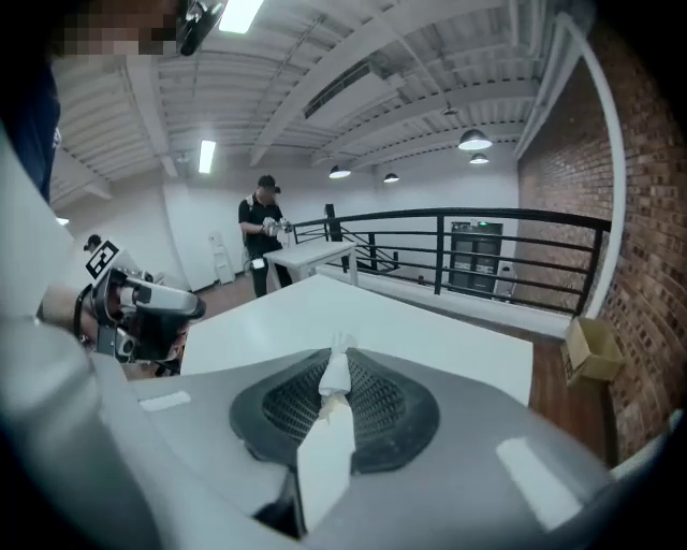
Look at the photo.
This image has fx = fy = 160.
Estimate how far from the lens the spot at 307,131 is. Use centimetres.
272 cm
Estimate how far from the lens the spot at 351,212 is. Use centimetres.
546 cm
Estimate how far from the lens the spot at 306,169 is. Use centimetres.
405 cm
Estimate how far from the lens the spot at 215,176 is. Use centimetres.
274 cm
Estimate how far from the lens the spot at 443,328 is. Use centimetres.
32 cm
